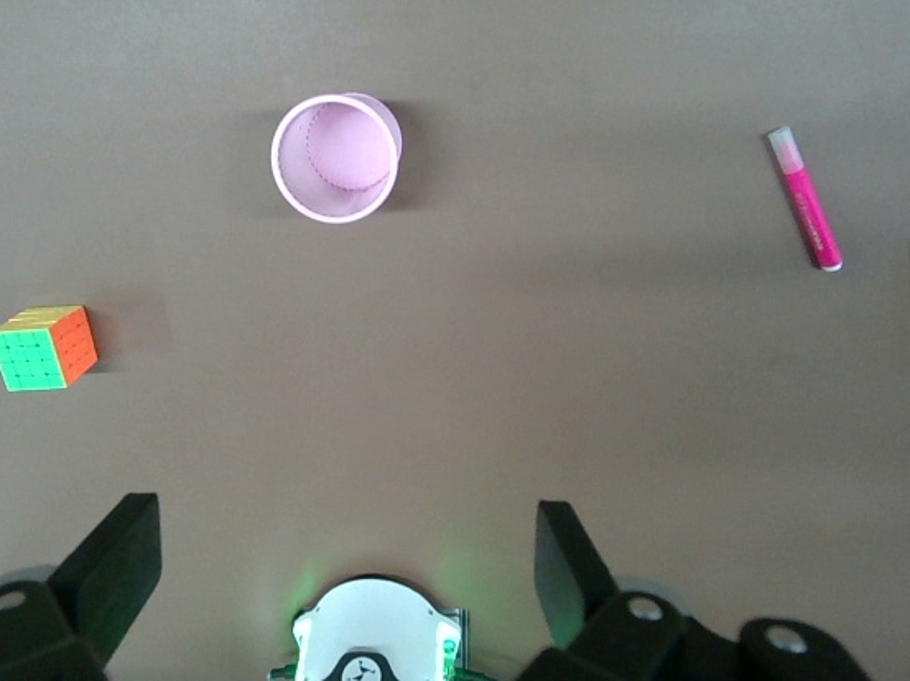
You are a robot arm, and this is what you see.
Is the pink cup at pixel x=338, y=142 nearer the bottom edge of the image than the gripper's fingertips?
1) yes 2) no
2
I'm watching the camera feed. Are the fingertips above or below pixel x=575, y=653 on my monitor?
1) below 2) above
2
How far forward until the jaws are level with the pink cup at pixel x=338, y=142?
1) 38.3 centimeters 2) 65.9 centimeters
1
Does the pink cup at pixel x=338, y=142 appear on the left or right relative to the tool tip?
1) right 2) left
2
